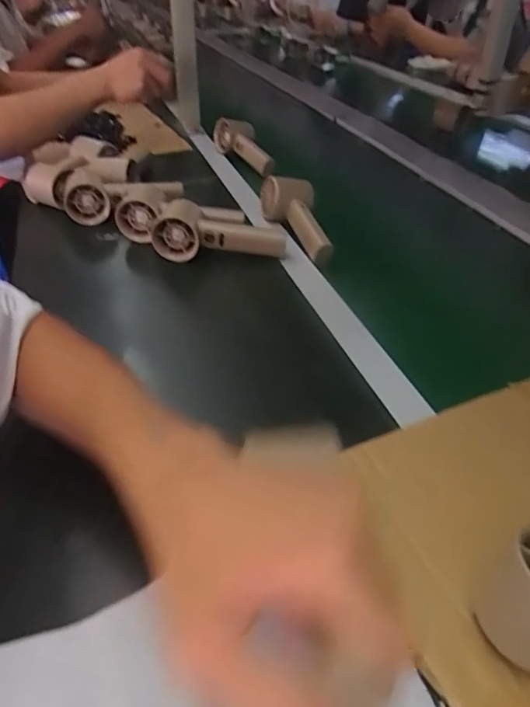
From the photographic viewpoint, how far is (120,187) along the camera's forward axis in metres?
0.665

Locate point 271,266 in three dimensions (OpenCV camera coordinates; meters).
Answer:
(0.008, -0.105, 0.585)

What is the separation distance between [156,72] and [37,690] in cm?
88.3

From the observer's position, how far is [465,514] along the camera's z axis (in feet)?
1.032

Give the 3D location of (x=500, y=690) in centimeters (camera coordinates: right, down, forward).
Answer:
(12.0, 17.1, 24.7)

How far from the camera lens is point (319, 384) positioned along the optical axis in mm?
452

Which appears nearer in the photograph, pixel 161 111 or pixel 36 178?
pixel 36 178

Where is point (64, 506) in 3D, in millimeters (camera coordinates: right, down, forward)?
(-142, 109, 344)

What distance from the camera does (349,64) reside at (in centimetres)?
158.7

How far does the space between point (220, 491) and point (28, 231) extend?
0.604 metres

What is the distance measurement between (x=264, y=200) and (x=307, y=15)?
2.093m

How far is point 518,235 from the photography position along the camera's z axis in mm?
681

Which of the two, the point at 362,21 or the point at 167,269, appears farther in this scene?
the point at 362,21

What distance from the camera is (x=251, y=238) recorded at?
572 mm

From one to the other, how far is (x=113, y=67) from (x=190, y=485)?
2.792 ft

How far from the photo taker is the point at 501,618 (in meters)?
0.263

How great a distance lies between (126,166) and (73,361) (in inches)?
18.97

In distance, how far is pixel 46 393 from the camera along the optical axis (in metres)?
0.313

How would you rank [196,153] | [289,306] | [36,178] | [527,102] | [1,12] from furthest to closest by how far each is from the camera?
[1,12], [527,102], [196,153], [36,178], [289,306]

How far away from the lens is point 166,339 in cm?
56.0

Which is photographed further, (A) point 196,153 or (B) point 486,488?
(A) point 196,153

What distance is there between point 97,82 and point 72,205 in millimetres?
363

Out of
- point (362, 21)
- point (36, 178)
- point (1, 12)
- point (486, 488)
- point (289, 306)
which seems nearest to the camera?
point (486, 488)
